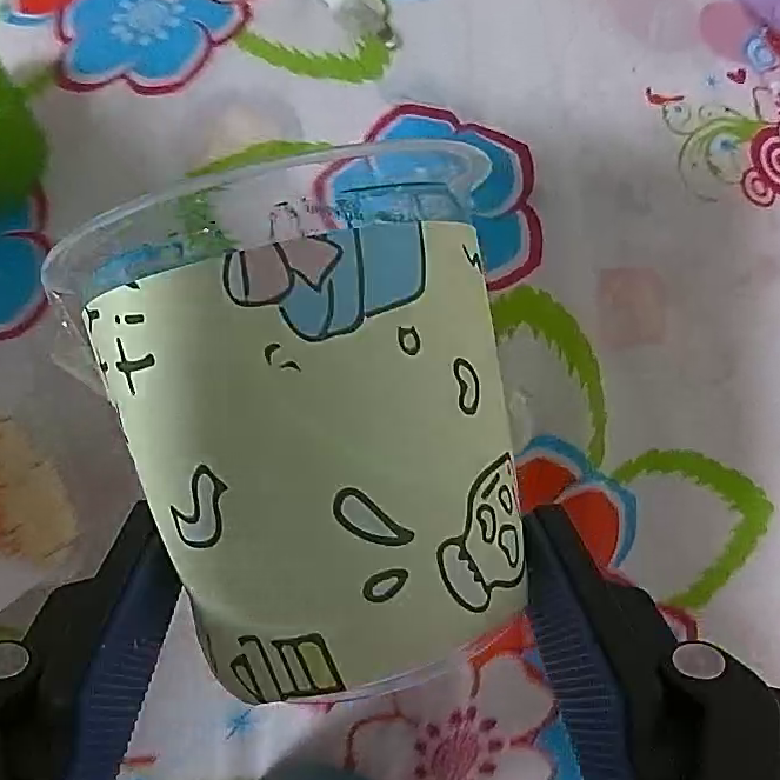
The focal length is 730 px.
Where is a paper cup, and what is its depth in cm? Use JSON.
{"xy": [307, 440], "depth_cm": 8.3}
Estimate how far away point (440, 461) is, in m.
0.09
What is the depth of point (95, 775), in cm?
6.9
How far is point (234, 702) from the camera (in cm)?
20.7
